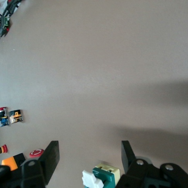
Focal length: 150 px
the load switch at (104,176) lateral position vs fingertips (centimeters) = right by 1.9
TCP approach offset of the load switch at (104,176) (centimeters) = 7.4
